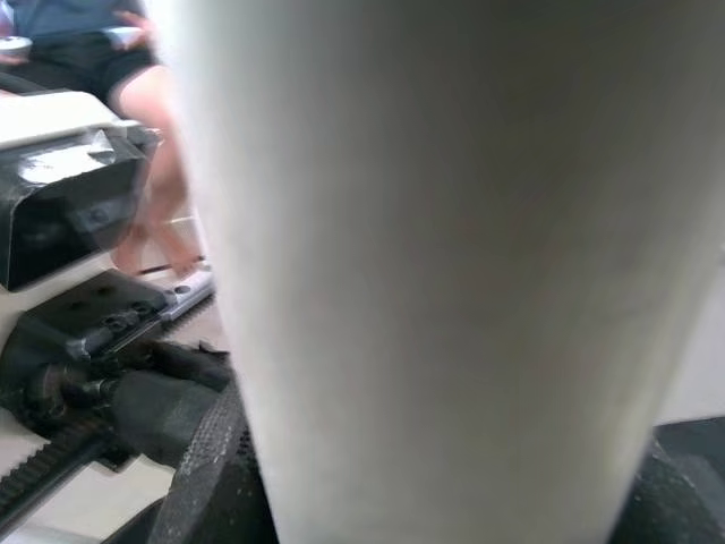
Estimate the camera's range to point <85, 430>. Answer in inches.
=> Depth: 4.7 in.
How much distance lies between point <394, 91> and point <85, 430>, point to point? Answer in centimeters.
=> Roughly 12.4 cm.
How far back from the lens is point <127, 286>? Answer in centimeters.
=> 14.0 cm.
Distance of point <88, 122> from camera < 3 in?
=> no
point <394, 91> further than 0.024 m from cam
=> yes
